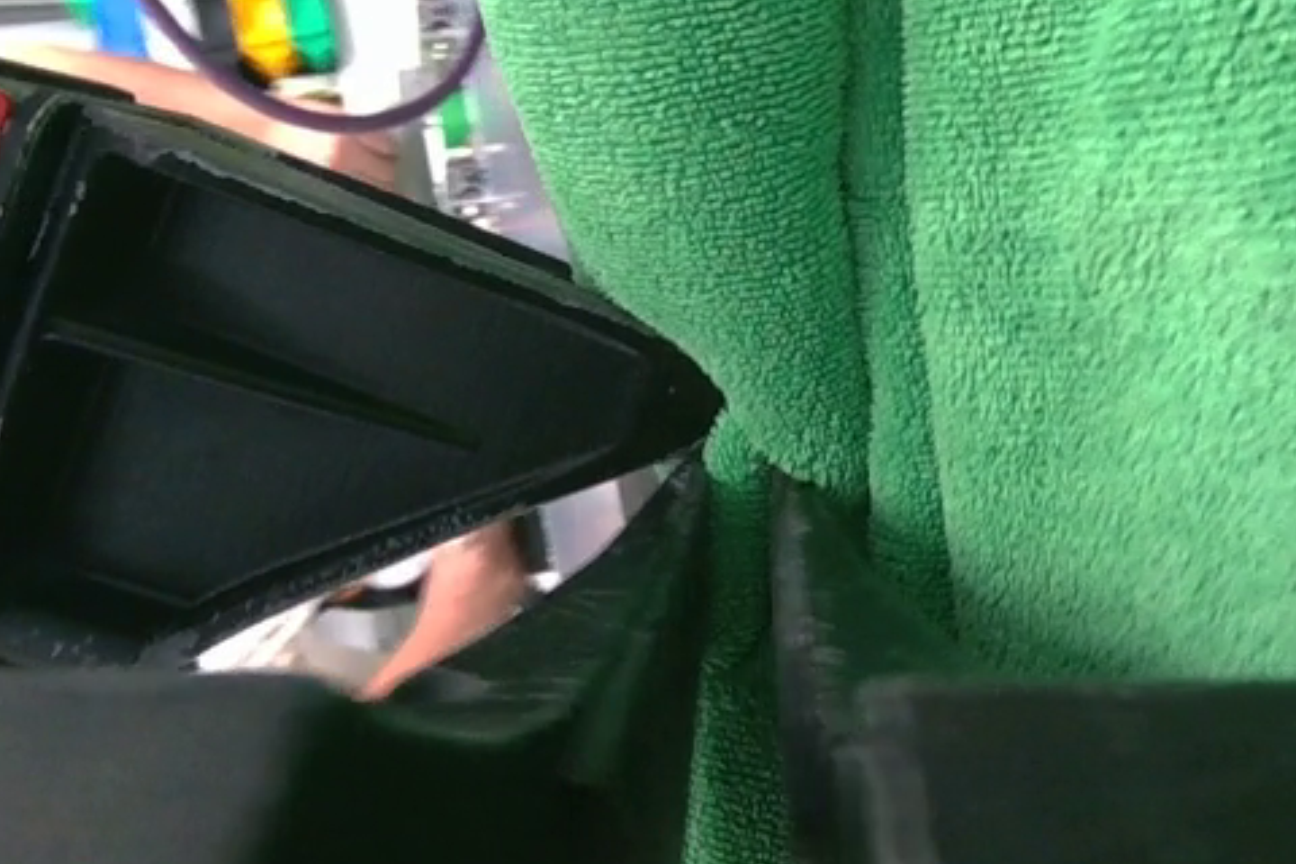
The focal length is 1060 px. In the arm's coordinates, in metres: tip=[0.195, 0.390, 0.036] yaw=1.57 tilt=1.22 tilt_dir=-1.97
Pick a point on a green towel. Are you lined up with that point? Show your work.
Green towel: at (1094, 114)
Where the gripper would land, going straight down: (744, 490)
Error right in the picture ≈ 0.041 m
Error up in the picture ≈ 0.062 m
Picture right, in the arm's axes = (cos(yaw), sin(yaw)) = (cos(1.57), sin(1.57)) = (0.001, 1.000)
Picture up, in the arm's axes = (-sin(yaw), cos(yaw)) = (-1.000, 0.001)
Move = error right × picture right + error up × picture up = 0.041 × (0.001, 1.000) + 0.062 × (-1.000, 0.001) = (-0.062, 0.041) m
New position = tip + move = (0.195, 0.390) + (-0.062, 0.041) = (0.133, 0.431) m
Distance to move = √((-0.062)² + 0.041²) = 0.074 m
Lined up (within 0.02 m)? 0.074 ≥ 0.02, so no
